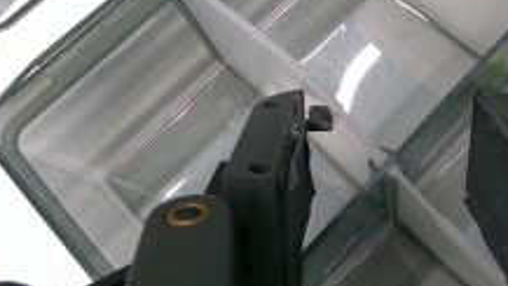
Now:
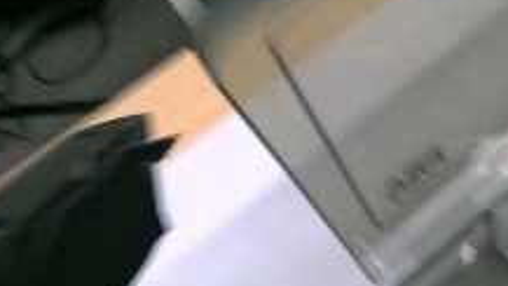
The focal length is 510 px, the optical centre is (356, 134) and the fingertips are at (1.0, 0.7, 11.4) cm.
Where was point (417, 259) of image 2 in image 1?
[41, 67]
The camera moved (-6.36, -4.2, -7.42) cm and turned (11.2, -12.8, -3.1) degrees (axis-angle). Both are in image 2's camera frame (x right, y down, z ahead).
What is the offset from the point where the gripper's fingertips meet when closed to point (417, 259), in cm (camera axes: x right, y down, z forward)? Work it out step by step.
Same point in image 1: (41, 67)
Lens distortion: small
Corrected for the turn = (41, 67) rotated by (-11.2, 12.8, 3.1) degrees = (184, 157)
Shift in x = 184 − 417 = -233 px
Pixels from centre = 184 − 356 = -172 px
Depth = (focal length × move right − pixels from centre × move ahead) ÷ shift = (510 × (-6.36) − (-172) × (-7.42)) ÷ (-233) = (-3243.6 − 1276.24) ÷ (-233) = -4519.84 ÷ (-233) = 19.4 cm
Right of the camera = (x − centre x) × depth ÷ focal length = (417 − 356) × 19.4 ÷ 510 = 2.3 cm
Down from the camera = (y − centre y) × depth ÷ focal length = (259 − 134) × 19.4 ÷ 510 = 4.8 cm
Offset = (right, down, depth) − fingertips = (2.3, 4.8, 19.4) − (1.0, 0.7, 11.4) = (1.3, 4.1, 8.0) cm
Between the fingers? no
